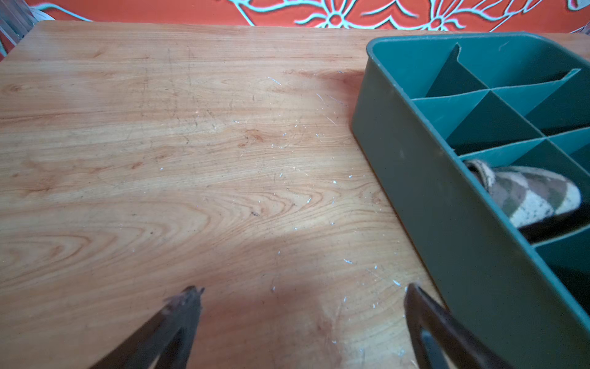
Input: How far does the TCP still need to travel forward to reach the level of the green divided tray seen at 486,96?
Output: The fingertips would draw even with the green divided tray seen at 486,96 after a forward move of 15.4 cm.
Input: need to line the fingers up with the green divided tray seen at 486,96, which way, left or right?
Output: In this image, the green divided tray seen at 486,96 sits on the gripper's right.
